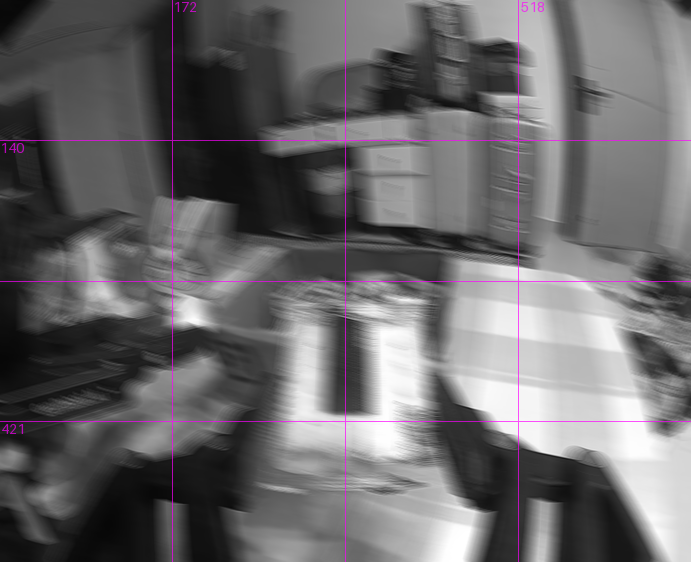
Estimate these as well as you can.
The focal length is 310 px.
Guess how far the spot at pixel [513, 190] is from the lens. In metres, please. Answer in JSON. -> {"answer_m": 1.82}
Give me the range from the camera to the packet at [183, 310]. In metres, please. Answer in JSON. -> {"answer_m": 0.20}
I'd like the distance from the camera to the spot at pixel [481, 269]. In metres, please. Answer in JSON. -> {"answer_m": 0.52}
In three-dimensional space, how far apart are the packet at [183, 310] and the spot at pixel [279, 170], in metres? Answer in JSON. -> {"answer_m": 2.68}
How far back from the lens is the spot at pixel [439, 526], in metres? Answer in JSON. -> {"answer_m": 0.17}
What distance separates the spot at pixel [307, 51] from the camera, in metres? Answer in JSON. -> {"answer_m": 2.43}
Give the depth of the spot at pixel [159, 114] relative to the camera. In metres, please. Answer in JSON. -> {"answer_m": 2.75}
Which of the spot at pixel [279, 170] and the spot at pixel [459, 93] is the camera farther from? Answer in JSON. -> {"answer": "spot at pixel [279, 170]"}
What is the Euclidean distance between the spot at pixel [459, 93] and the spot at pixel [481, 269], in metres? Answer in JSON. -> {"answer_m": 1.83}
